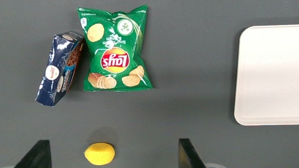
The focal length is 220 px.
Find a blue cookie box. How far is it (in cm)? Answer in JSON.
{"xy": [61, 75], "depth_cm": 45.2}
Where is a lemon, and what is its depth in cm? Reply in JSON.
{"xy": [100, 154], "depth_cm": 57.2}
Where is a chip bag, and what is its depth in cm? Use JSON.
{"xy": [115, 49], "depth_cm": 48.8}
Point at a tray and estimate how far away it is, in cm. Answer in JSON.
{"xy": [274, 75], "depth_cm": 55.3}
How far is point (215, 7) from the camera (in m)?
0.52
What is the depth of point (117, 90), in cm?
55.0
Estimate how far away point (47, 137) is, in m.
0.62
